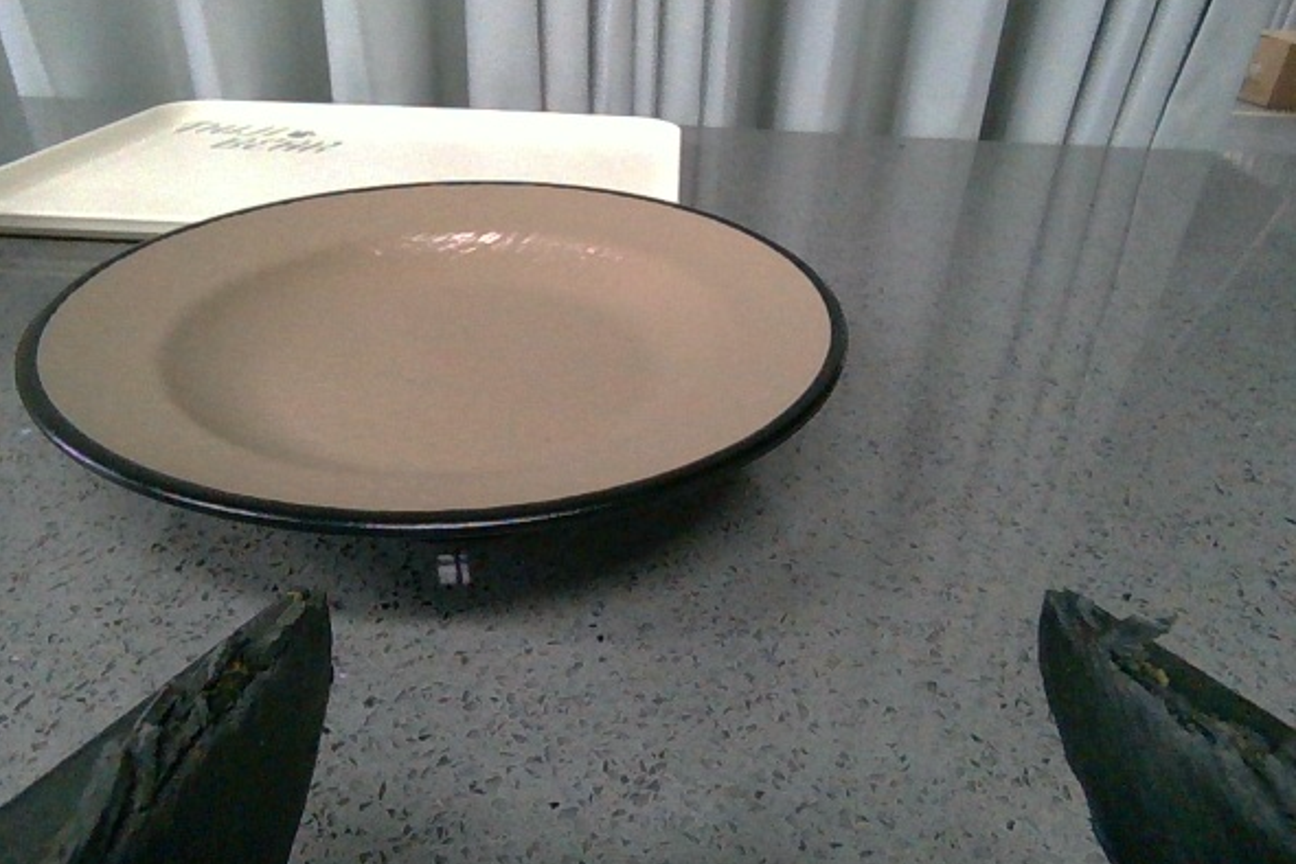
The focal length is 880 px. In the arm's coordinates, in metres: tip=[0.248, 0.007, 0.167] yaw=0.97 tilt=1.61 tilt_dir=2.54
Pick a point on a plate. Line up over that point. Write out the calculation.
Plate: pixel (455, 358)
Where the gripper would land: below the image
Gap right in the image: about -0.054 m
Gap up in the image: about 0.179 m
Image right, in the arm's axes = (cos(yaw), sin(yaw)) = (cos(0.97), sin(0.97)) = (0.565, 0.825)
Image up, in the arm's axes = (-sin(yaw), cos(yaw)) = (-0.825, 0.565)
Move = gap right * image right + gap up * image up = -0.054 * (0.565, 0.825) + 0.179 * (-0.825, 0.565) = (-0.178, 0.057) m
Target = tip + move = (0.248, 0.007) + (-0.178, 0.057) = (0.070, 0.064) m
Length of the move = sqrt((-0.178)^2 + 0.057^2) = 0.187 m
Already lined up (within 0.02 m)? 0.187 >= 0.02, so no
